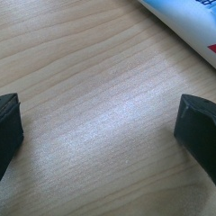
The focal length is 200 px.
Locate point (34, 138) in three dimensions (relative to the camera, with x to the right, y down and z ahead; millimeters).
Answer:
(-39, 16, 99)

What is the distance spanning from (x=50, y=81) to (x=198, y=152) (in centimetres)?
8.5

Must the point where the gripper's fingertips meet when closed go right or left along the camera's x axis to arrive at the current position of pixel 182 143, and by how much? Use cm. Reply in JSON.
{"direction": "right", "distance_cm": 3.8}

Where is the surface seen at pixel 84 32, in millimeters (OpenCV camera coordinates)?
(-16, -51, 132)

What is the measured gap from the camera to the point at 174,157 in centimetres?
10.4

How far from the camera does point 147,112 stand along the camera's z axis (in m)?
0.113

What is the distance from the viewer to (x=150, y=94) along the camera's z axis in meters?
0.118

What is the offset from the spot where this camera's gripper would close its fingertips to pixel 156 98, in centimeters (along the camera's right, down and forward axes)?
(3.0, -0.8, 0.6)

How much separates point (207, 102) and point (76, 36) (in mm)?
89

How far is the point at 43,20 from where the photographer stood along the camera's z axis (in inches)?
5.24

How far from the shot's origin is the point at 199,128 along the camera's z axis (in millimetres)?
82

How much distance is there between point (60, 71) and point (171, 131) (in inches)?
2.86

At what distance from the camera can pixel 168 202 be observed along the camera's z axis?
0.312 ft

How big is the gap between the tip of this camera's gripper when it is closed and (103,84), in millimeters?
17

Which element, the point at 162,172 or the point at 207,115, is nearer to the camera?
the point at 207,115

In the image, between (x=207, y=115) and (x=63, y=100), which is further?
(x=63, y=100)

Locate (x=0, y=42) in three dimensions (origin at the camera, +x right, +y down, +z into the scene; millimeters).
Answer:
(-71, -43, 121)

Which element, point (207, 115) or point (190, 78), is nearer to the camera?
point (207, 115)

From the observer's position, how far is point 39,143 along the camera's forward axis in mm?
98

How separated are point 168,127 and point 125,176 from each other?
0.118 ft

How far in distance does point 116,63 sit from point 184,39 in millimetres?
46

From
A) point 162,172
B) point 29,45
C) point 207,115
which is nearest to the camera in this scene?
point 207,115

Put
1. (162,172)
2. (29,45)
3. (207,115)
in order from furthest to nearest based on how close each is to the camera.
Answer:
(29,45) > (162,172) > (207,115)

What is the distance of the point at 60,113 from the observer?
106 millimetres

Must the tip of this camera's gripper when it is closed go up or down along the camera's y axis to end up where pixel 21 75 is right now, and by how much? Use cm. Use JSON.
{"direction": "up", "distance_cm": 2.2}

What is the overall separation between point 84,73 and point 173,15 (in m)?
0.065

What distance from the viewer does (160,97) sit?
0.387ft
